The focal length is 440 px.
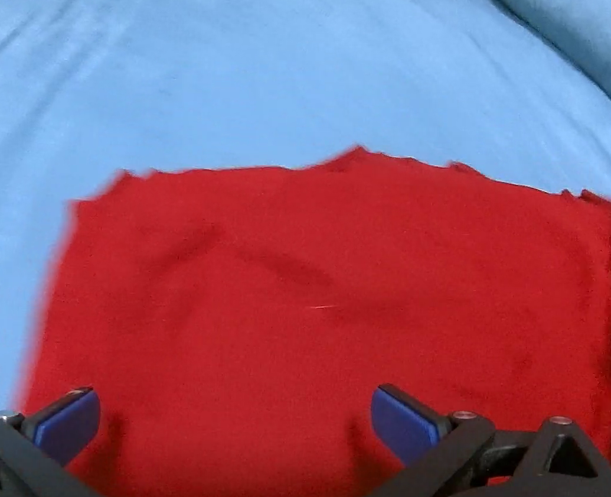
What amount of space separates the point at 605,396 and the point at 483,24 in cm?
61.1

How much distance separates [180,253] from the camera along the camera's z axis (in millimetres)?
245

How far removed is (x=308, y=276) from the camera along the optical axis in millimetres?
244

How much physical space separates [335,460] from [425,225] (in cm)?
16.6

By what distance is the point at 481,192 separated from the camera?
317mm

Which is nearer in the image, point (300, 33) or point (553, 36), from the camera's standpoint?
point (300, 33)

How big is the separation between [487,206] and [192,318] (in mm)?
225

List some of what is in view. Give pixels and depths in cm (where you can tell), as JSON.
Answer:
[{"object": "rolled blue blanket", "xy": [592, 35]}, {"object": "red garment", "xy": [328, 307], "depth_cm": 23.0}, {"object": "blue bedsheet", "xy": [180, 57], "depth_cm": 40.6}]

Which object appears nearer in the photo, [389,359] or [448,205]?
[389,359]

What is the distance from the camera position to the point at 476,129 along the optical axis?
0.383 meters

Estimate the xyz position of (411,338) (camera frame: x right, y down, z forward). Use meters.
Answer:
(0.056, 0.046, 0.222)

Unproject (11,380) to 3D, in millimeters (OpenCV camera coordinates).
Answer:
(-150, 66, 181)

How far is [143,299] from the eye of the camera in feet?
0.728

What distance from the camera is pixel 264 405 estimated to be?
0.188m

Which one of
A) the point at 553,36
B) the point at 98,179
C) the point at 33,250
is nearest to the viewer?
the point at 33,250

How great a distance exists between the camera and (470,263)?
0.266m

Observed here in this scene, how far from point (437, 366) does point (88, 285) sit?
0.193 metres

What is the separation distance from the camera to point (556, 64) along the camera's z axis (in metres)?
0.549
